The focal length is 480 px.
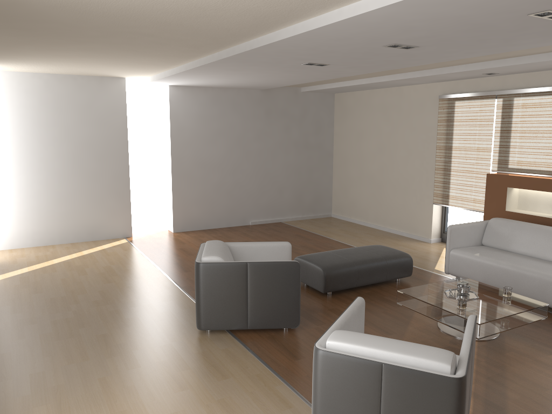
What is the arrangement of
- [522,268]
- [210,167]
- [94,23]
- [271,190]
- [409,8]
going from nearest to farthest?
1. [409,8]
2. [94,23]
3. [522,268]
4. [210,167]
5. [271,190]

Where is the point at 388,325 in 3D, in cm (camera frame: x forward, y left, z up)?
(440, -104, -110)

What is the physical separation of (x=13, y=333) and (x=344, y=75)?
4.90 m

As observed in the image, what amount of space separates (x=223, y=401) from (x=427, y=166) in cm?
559

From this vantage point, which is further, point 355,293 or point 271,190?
point 271,190

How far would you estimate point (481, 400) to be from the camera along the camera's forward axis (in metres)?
3.19

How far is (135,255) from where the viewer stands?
682 cm

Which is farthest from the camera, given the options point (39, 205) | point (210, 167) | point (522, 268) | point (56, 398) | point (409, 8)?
point (210, 167)

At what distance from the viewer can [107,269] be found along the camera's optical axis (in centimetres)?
612

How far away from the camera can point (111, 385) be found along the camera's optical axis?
335cm

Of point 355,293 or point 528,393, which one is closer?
point 528,393

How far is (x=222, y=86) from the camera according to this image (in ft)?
26.8

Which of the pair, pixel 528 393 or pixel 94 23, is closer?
pixel 528 393

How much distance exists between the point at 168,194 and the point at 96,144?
58.9 inches

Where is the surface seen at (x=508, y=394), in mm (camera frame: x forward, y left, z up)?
(3265, -1589, -1279)

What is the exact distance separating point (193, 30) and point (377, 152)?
5.31m

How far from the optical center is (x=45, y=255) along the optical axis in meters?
6.82

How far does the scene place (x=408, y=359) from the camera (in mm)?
2316

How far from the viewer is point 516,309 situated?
4013mm

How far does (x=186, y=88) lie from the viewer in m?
8.11

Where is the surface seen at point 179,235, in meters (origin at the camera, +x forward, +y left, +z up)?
(8.11, 1.64, -0.49)

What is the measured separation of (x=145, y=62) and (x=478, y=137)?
15.1 ft

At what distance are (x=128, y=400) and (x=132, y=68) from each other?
464 cm
